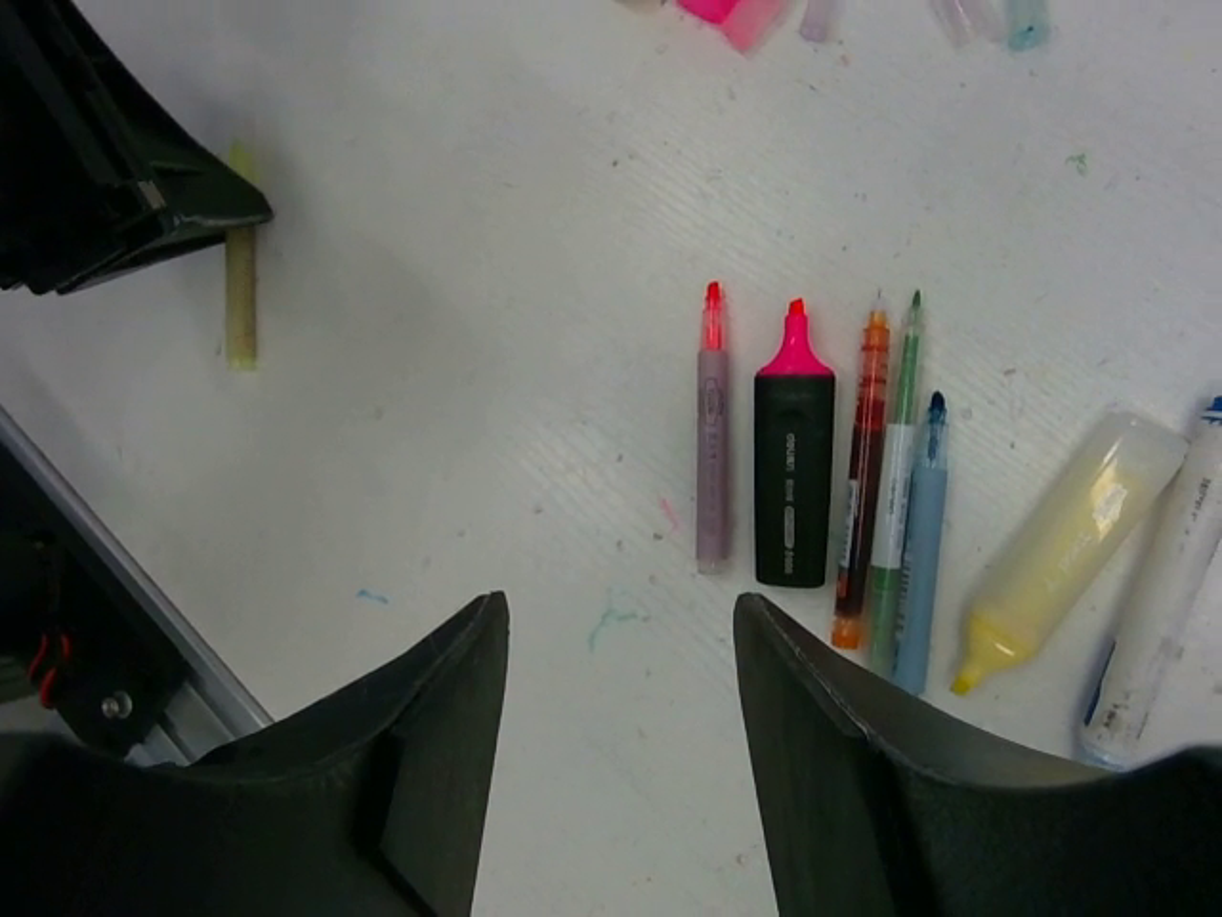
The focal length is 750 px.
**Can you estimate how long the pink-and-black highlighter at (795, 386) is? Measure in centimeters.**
around 9.8cm

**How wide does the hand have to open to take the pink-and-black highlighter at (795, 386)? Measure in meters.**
Around 0.026m across.

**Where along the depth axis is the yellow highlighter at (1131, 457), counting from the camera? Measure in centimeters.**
The depth is 22.7cm.

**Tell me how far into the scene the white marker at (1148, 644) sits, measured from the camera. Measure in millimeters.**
About 227mm from the camera.

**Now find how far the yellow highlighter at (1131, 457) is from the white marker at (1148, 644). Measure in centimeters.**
Somewhere around 5.7cm.

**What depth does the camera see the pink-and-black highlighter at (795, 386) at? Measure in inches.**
Looks like 10.0in.

